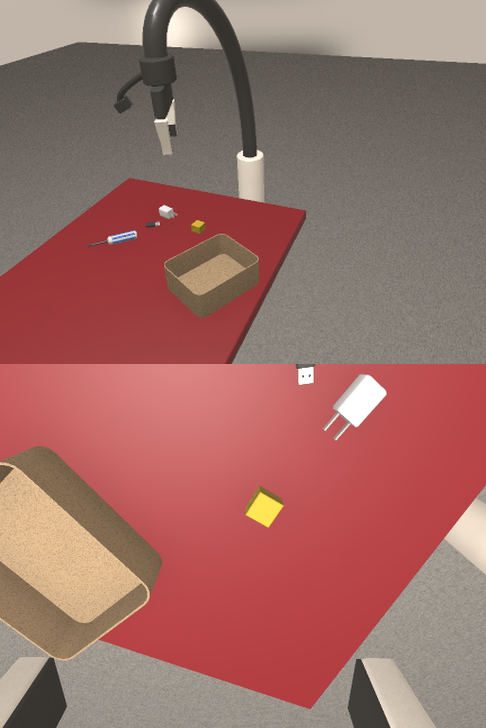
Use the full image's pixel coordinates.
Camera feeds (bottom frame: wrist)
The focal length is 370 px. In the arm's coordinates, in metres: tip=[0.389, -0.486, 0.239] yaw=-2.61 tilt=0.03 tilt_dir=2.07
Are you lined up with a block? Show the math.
Block: at (263, 507)
Spot straight below the gripper: (227, 464)
Error right in the picture ≈ 0.033 m
Error up in the picture ≈ -0.035 m
Picture right, in the arm's axes = (cos(yaw), sin(yaw)) = (cos(-2.61), sin(-2.61)) = (-0.862, -0.507)
Picture up, in the arm's axes = (-sin(yaw), cos(yaw)) = (0.507, -0.862)
Move = error right × picture right + error up × picture up = 0.033 × (-0.862, -0.507) + (-0.035) × (0.507, -0.862) = (-0.046, 0.013) m
Target = tip + move = (0.389, -0.486) + (-0.046, 0.013) = (0.343, -0.473) m
Length of the move = √((-0.046)² + 0.013²) = 0.048 m
Lined up (within 0.02 m)? 0.048 ≥ 0.02, so no
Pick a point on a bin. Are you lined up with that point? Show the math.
Bin: at (44, 553)
Spot straight below the gripper: (227, 464)
Error right in the picture ≈ -0.191 m
Error up in the picture ≈ -0.092 m
Picture right, in the arm's axes = (cos(yaw), sin(yaw)) = (cos(-2.61), sin(-2.61)) = (-0.862, -0.507)
Picture up, in the arm's axes = (-sin(yaw), cos(yaw)) = (0.507, -0.862)
Move = error right × picture right + error up × picture up = -0.191 × (-0.862, -0.507) + (-0.092) × (0.507, -0.862) = (0.118, 0.176) m
Target = tip + move = (0.389, -0.486) + (0.118, 0.176) = (0.507, -0.310) m
Length of the move = √(0.118² + 0.176²) = 0.212 m
Lined up (within 0.02 m)? 0.212 ≥ 0.02, so no
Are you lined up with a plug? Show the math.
Plug: at (357, 402)
Spot straight below the gripper: (227, 464)
Error right in the picture ≈ 0.104 m
Error up in the picture ≈ 0.055 m
Picture right, in the arm's axes = (cos(yaw), sin(yaw)) = (cos(-2.61), sin(-2.61)) = (-0.862, -0.507)
Picture up, in the arm's axes = (-sin(yaw), cos(yaw)) = (0.507, -0.862)
Move = error right × picture right + error up × picture up = 0.104 × (-0.862, -0.507) + 0.055 × (0.507, -0.862) = (-0.062, -0.100) m
Target = tip + move = (0.389, -0.486) + (-0.062, -0.100) = (0.327, -0.586) m
Length of the move = √((-0.062)² + (-0.100)²) = 0.118 m
Lined up (within 0.02 m)? 0.118 ≥ 0.02, so no
